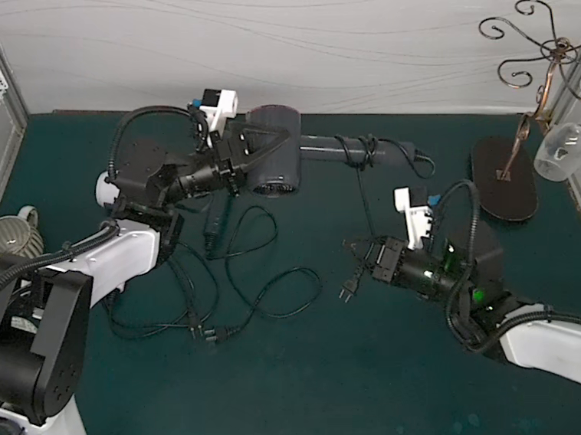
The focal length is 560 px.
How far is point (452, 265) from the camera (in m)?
0.697
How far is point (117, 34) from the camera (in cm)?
111.6
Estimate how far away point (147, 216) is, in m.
0.733
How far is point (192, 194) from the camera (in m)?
0.747
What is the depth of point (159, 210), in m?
0.708
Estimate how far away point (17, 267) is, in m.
0.513
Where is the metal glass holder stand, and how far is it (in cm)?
(554, 54), 89.8 cm
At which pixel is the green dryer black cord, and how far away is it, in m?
(320, 279), 0.969 m
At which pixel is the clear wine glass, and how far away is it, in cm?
(562, 148), 87.0 cm
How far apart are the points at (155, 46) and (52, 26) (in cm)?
19.9
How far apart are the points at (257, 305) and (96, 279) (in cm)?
43.3
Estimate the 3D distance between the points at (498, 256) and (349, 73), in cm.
60.8
